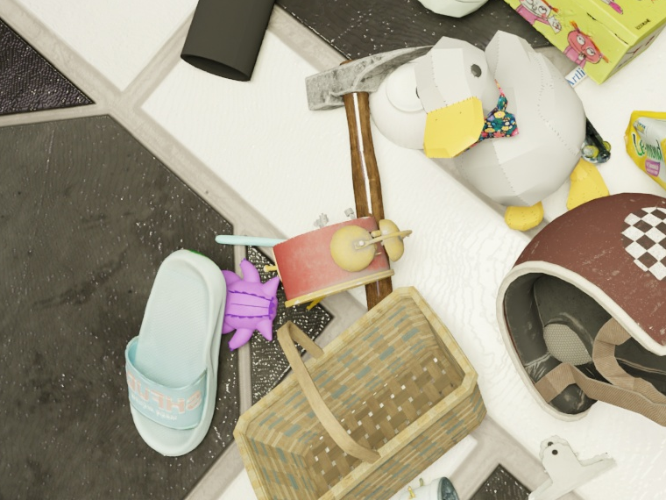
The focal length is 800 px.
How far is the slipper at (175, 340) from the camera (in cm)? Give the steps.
Edges: (183, 249), (162, 455)
Actual span across the line of sight ≈ 22.7 cm
Apparent span = √((183 - 162)² + (455 - 249)²) = 207 px
Depth = focal length · actual span / apparent span = 800 · 22.7 / 207 = 87.7 cm
